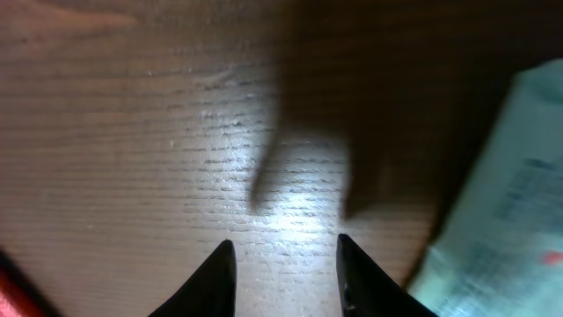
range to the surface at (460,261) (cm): 10.3
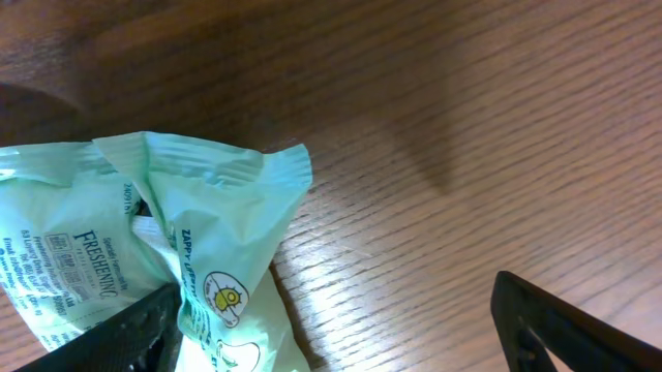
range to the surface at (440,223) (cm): 11.7
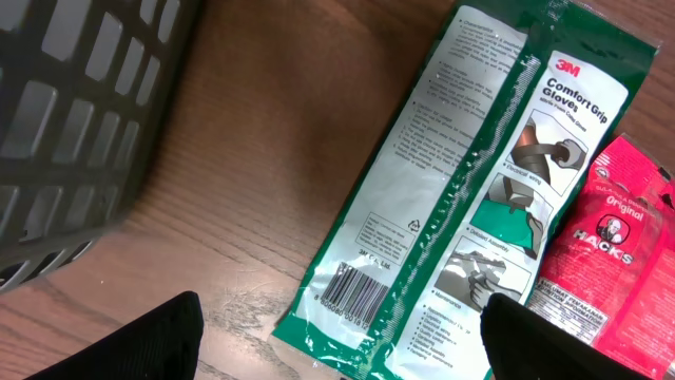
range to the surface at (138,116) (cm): 18.9
